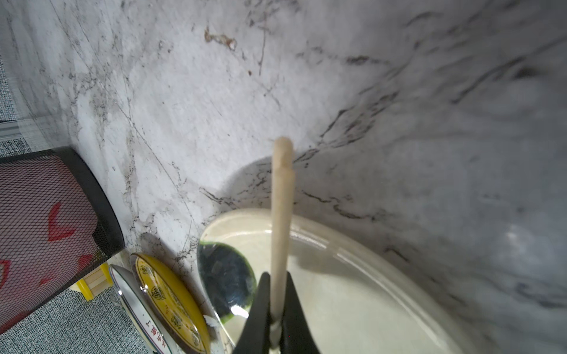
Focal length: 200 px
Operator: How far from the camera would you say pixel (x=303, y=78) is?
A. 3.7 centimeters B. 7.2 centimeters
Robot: B
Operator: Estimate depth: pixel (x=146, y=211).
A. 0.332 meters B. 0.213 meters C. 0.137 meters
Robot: B
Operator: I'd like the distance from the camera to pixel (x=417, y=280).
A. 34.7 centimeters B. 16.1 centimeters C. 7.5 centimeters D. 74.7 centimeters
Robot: C
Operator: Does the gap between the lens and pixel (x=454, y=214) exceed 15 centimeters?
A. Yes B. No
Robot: B
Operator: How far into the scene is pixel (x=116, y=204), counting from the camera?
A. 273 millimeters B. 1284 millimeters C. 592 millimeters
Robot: A
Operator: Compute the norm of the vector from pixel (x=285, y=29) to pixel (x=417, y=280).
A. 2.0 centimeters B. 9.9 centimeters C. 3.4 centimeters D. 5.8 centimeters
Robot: B
